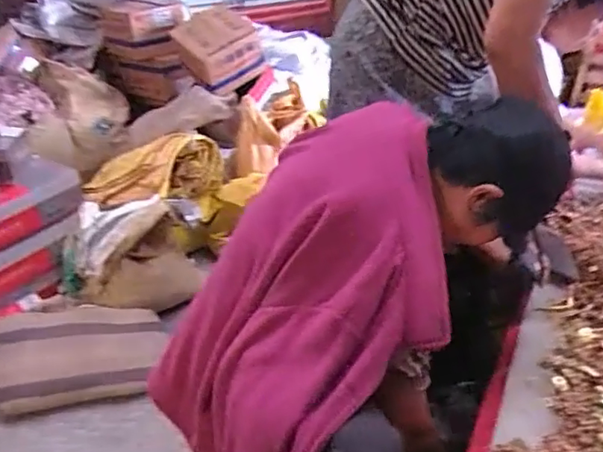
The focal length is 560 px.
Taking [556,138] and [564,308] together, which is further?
[564,308]

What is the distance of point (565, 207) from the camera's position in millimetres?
1179

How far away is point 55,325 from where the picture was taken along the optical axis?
143.7 centimetres

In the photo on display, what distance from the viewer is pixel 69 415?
54.55 inches

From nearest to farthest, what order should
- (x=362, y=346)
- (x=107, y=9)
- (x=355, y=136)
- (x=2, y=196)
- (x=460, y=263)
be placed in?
(x=362, y=346)
(x=355, y=136)
(x=460, y=263)
(x=2, y=196)
(x=107, y=9)

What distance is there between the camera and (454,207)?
0.79 m

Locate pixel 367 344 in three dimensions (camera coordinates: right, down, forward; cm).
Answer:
(8.6, 15.5, 73.5)

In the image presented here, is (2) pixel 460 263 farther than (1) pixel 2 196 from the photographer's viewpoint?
No

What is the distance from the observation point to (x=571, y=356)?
902mm

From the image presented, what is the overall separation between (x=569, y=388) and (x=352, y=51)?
0.74m

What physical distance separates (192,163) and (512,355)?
50.26 inches

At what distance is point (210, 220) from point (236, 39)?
0.69 m

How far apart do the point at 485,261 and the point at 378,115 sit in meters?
0.41

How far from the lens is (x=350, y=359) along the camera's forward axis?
731 mm

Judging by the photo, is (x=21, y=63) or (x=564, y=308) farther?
(x=21, y=63)

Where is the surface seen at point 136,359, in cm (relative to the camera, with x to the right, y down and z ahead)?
(-41.0, 33.2, 141.0)

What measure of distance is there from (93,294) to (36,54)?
1289mm

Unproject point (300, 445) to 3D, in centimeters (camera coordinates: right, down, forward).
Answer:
(-0.1, 28.6, 73.5)

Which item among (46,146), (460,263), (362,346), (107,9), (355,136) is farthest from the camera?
(107,9)

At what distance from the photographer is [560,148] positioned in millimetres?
783

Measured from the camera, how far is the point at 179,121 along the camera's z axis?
210.0 centimetres

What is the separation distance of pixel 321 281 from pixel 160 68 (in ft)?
6.04

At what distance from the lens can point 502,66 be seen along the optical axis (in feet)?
3.78
